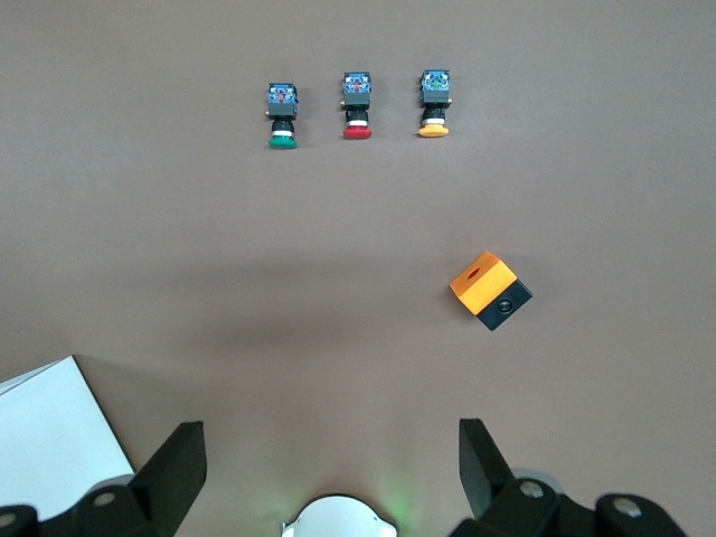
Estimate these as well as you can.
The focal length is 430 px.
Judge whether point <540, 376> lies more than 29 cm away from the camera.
Yes.

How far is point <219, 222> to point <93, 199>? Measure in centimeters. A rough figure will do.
19 cm.

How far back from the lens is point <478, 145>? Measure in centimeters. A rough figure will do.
58 cm.

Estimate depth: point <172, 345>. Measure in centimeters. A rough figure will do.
66 cm.

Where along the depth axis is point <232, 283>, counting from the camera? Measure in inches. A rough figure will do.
25 in.

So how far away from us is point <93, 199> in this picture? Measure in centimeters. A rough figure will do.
62 cm.

